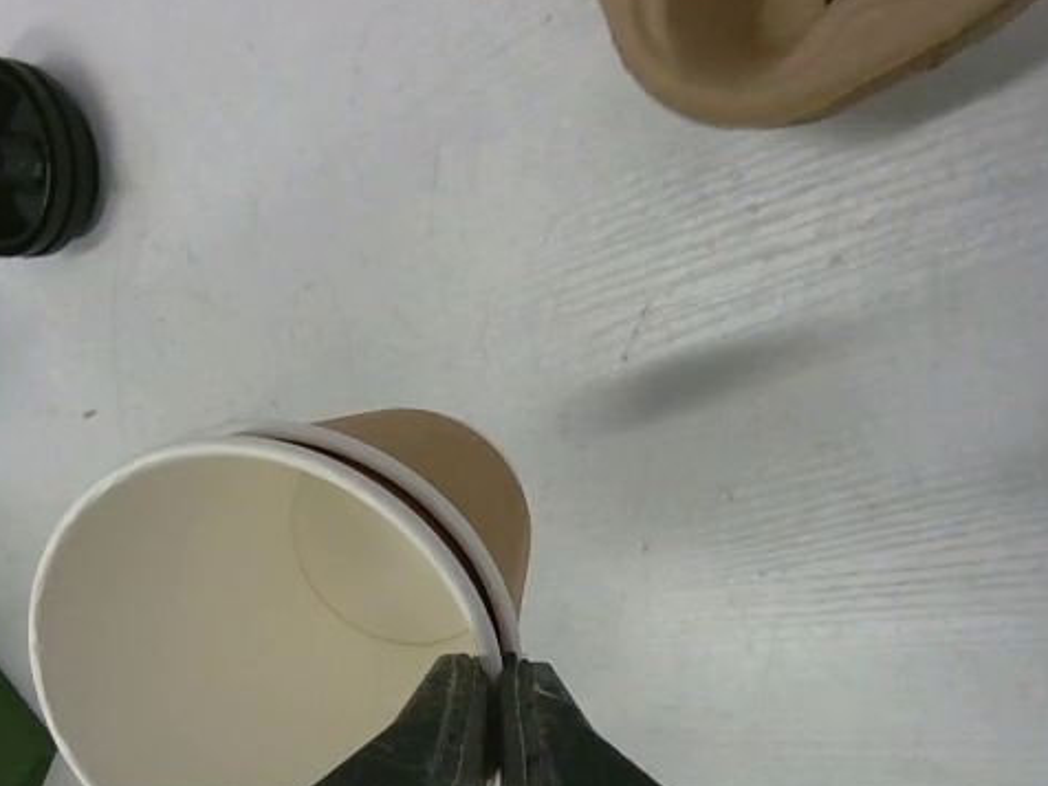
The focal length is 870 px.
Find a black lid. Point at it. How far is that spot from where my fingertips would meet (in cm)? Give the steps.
Where the fingertips would meet: pixel (482, 621), depth: about 14.9 cm
Black lid: pixel (12, 150), depth: about 41.8 cm
Ahead = object depth - fingertip depth = 41.8 - 14.9 = 26.9 cm
Right of the fingertips: about -23.5 cm
Down from the fingertips: about -19.5 cm
Straight-line distance = sqrt(ahead^2 + right^2 + down^2) = sqrt(26.9^2 + (-23.5)^2 + (-19.5)^2) = 40.7 cm
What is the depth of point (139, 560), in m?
0.168
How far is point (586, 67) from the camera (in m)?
0.279
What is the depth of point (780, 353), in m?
0.272
